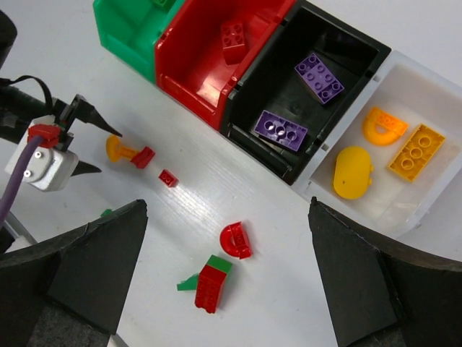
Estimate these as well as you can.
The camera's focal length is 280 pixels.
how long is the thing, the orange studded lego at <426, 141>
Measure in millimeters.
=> roughly 65 millimeters
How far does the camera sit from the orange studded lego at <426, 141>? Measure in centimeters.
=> roughly 33.5 centimeters
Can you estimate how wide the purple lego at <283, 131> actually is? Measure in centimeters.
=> roughly 3.2 centimeters
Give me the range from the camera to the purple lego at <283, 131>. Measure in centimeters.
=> roughly 36.7 centimeters
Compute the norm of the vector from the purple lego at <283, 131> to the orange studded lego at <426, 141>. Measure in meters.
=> roughly 0.170 meters
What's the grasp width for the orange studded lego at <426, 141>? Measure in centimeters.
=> roughly 3.2 centimeters
